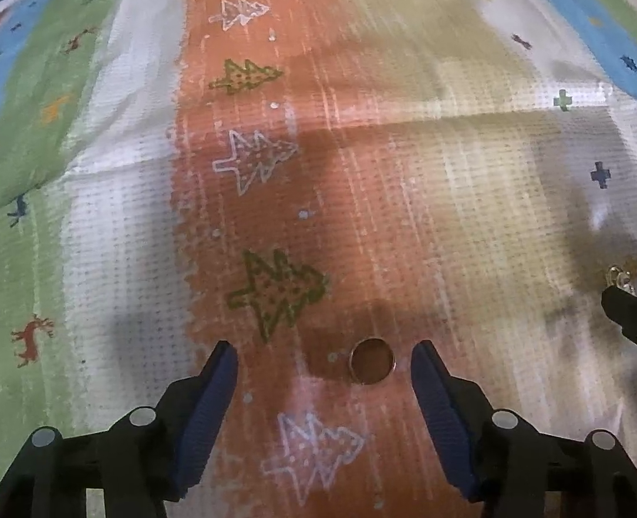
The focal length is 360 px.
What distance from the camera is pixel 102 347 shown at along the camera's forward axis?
140 millimetres

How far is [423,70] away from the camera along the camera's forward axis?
0.602 ft

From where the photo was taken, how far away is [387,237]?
0.156 meters

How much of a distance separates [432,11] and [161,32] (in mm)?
194

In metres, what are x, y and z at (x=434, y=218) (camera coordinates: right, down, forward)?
(0.053, -0.019, 0.158)

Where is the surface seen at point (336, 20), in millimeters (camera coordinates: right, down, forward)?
(11, -156, 200)

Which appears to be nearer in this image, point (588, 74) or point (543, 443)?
point (543, 443)

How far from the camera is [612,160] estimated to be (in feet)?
0.532

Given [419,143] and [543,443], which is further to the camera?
[419,143]

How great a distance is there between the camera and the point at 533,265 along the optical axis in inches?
5.94

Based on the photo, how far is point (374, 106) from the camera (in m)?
0.176

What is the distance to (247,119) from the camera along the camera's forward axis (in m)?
0.175

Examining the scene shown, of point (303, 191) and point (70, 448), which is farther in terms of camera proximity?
point (303, 191)

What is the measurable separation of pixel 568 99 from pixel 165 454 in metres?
0.267

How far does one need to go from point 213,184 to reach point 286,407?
10.5cm

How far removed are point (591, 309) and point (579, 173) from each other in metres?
0.077

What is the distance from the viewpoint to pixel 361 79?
182 mm
